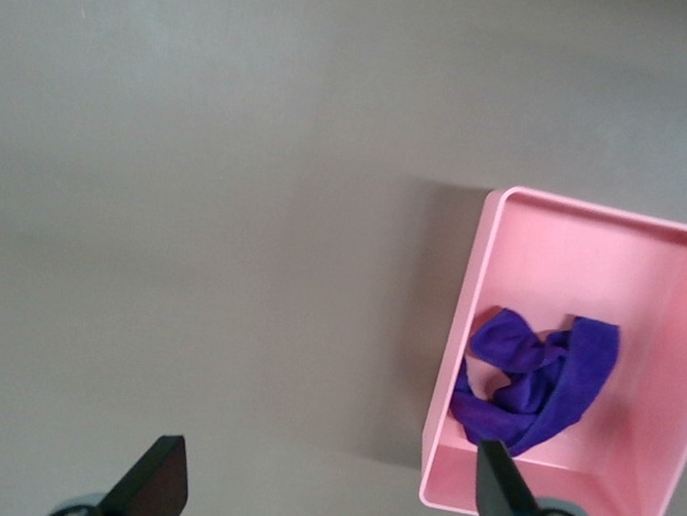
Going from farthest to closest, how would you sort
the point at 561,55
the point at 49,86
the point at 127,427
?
the point at 127,427, the point at 49,86, the point at 561,55

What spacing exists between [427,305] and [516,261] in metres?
0.107

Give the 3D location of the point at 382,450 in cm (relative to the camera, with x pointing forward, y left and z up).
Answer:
(58.2, -4.7, -23.0)

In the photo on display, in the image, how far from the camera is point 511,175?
0.501 m

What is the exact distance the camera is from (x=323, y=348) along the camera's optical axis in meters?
0.558

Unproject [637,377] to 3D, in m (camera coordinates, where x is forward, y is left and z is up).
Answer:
(0.536, -0.333, -0.135)

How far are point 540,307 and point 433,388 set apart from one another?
152 millimetres

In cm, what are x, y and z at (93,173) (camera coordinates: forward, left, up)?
(53.5, 26.3, 8.9)

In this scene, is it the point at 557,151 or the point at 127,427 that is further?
the point at 127,427

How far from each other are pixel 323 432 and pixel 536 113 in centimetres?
42.4

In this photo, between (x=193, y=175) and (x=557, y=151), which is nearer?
(x=557, y=151)

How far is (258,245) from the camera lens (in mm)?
537

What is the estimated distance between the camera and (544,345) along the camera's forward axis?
20.28 inches

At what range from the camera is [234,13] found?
0.489 m

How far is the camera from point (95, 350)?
581 mm

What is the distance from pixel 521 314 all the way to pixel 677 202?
0.197 meters

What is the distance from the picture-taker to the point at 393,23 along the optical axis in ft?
1.572

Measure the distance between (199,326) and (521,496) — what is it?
0.495m

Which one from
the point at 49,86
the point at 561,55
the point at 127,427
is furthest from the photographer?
the point at 127,427

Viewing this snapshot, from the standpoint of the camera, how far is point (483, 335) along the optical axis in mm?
517

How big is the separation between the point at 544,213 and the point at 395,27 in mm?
240

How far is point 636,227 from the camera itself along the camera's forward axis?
50.1 centimetres

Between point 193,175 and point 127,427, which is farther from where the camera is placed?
point 127,427
